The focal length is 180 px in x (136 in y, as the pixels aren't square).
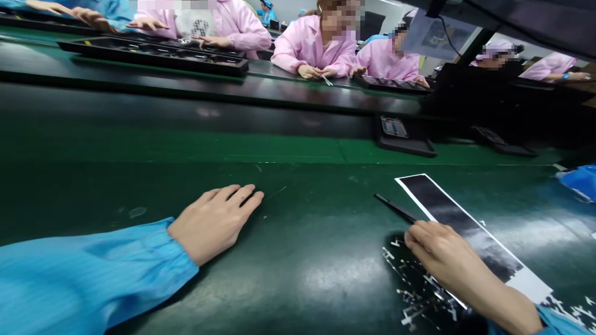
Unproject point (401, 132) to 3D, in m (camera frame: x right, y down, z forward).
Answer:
(0.302, -0.137, 0.476)

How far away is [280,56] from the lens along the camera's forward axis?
0.86 m

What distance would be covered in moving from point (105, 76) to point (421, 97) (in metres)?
1.61

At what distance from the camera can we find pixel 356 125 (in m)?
1.29

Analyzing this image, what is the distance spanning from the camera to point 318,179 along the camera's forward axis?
321 mm

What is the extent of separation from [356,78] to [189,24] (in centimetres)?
86.4

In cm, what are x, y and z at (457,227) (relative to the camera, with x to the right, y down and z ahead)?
(25.1, 12.8, 26.2)

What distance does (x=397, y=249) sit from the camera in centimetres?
23.6

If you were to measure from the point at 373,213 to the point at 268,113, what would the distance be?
3.798 ft

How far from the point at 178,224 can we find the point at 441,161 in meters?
0.50

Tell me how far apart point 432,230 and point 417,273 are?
2.88 inches

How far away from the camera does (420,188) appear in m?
0.32

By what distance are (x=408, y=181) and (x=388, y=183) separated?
0.05 meters

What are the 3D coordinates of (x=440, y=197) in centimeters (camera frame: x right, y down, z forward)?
(26.2, 7.7, 30.5)

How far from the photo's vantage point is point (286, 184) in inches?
12.21

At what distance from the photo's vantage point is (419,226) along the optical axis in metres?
0.21

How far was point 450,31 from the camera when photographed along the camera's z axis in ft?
1.73

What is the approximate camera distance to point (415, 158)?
1.285 feet
